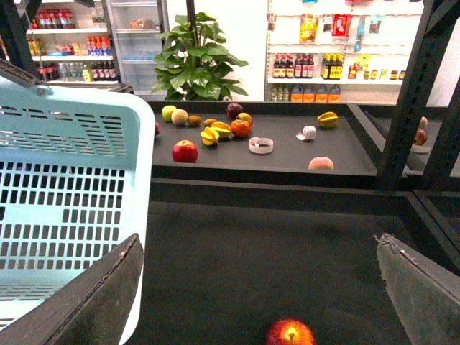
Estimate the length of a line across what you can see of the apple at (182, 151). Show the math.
Real span ~ 9.1 cm
Endpoints: (172, 151), (197, 151)
Span in the image = 197 - 172 = 25 px
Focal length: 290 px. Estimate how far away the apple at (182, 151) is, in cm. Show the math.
Depth = focal length * real span / span in the image = 290 * 9.1 / 25 = 105.6 cm
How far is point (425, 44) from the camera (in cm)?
59.5
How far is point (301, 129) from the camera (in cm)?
131.6
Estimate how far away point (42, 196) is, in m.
0.486
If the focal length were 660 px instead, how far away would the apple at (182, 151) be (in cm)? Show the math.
Depth = focal length * real span / span in the image = 660 * 9.1 / 25 = 240.2 cm
